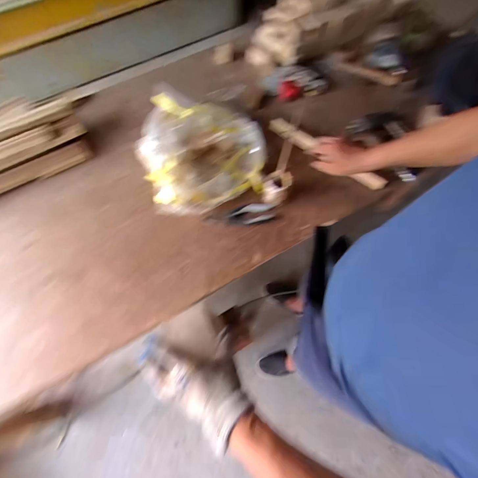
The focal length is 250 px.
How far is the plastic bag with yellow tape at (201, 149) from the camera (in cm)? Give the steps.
Edge pixels: (164, 83), (164, 214)
Actual span across the view ≈ 38.2 cm
Apparent span = 214 - 83 = 131 px
Distance = focal length · actual span / apparent span = 250 · 38.2 / 131 = 72.9 cm
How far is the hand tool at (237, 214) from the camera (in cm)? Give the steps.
Edge pixels: (205, 219), (275, 207)
Actual span across the view ≈ 20.2 cm
Apparent span = √((275 - 205)² + (219 - 207)²) = 71 px
Distance = focal length · actual span / apparent span = 250 · 20.2 / 71 = 71.1 cm
